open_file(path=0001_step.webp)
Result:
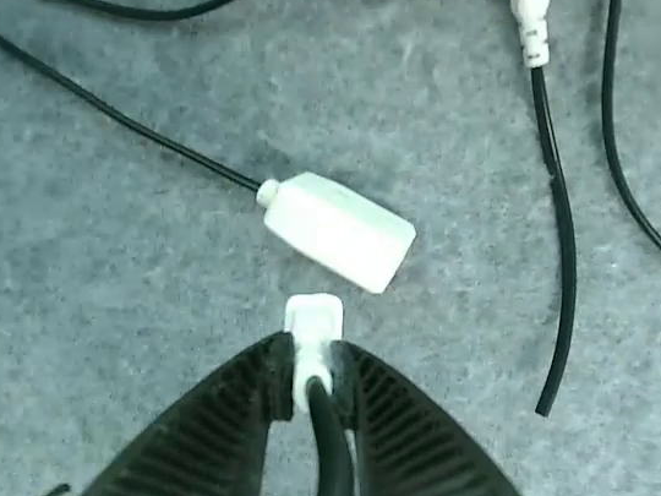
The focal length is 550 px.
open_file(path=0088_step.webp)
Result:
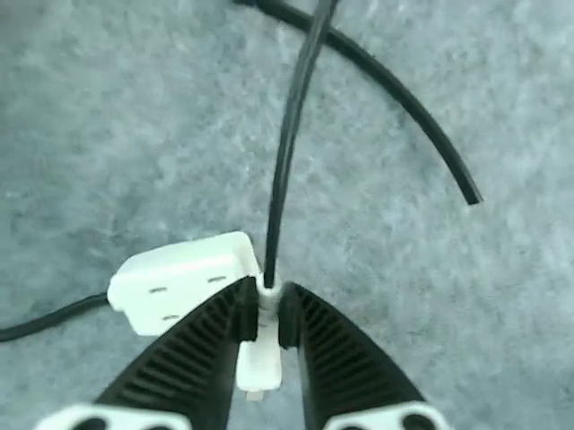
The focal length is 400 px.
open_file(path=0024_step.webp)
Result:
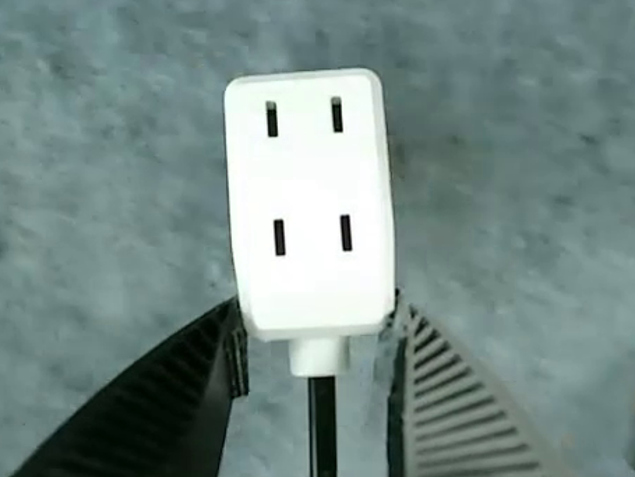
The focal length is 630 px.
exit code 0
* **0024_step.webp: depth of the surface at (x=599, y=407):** 0.188 m
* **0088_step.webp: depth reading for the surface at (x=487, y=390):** 0.176 m
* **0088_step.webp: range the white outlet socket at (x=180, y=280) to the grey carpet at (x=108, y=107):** 0.061 m
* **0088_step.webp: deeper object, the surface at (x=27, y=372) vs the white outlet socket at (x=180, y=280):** the surface at (x=27, y=372)
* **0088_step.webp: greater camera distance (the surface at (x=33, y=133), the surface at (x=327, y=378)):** the surface at (x=33, y=133)
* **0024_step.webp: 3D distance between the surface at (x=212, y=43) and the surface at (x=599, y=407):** 0.148 m
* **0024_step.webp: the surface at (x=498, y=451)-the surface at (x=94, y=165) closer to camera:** the surface at (x=498, y=451)
